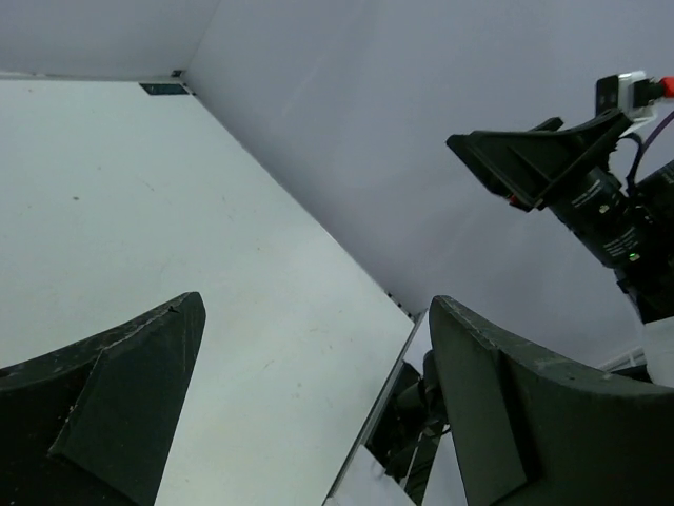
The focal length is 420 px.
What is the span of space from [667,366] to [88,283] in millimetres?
658

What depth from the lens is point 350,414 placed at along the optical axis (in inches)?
22.92

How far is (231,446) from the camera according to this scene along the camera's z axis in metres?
0.447

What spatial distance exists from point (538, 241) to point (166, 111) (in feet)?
2.362

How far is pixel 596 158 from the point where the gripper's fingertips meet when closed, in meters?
0.317

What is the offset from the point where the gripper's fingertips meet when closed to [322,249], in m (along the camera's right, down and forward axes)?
(-0.007, -0.032, 0.650)

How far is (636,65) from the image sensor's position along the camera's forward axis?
0.599 metres

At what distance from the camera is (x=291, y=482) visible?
0.465 meters

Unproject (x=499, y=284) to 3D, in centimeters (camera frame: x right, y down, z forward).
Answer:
(33.0, 5.2, 79.6)

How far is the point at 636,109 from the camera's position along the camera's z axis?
364mm

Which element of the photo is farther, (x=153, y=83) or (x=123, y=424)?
(x=153, y=83)

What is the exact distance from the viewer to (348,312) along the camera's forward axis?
2.375 ft

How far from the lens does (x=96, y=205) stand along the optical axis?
536 millimetres

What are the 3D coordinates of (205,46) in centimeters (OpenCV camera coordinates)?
(-26.2, -44.7, 87.3)

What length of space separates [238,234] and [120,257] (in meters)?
0.202

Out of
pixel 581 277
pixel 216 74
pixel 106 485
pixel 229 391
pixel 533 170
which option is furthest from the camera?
pixel 216 74

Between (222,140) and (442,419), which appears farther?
(222,140)

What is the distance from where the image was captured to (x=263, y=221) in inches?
28.98

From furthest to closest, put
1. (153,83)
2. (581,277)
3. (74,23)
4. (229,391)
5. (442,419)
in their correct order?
(153,83), (581,277), (74,23), (442,419), (229,391)

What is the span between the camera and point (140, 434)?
0.342 feet

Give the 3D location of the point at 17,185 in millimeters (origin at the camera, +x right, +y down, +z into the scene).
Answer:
(-369, -85, 484)

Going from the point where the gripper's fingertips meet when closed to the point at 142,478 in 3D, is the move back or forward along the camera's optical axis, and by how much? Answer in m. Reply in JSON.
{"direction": "back", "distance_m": 0.044}

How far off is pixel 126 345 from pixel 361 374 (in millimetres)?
582

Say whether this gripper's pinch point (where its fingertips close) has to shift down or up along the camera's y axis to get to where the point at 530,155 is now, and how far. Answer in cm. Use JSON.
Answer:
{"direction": "up", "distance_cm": 10.3}

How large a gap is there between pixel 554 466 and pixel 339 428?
0.526 meters

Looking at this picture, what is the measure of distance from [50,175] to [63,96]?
0.595ft

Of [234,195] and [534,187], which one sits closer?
[534,187]
